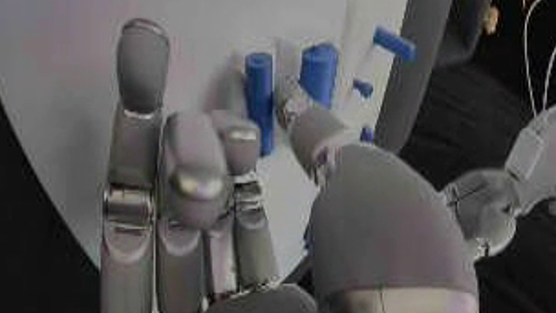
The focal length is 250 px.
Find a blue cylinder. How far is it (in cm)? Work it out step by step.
Location: (317, 63)
Edge pixels: (300, 72), (335, 75)
Apparent size = √((335 - 300)² + (75 - 72)²) = 35 px
Physical size ≈ 2.2 cm
Depth = focal length · physical size / apparent size = 250 · 2.2 / 35 = 15.7 cm
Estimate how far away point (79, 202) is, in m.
0.10
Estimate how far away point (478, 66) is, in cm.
240.8
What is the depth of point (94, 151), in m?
0.10
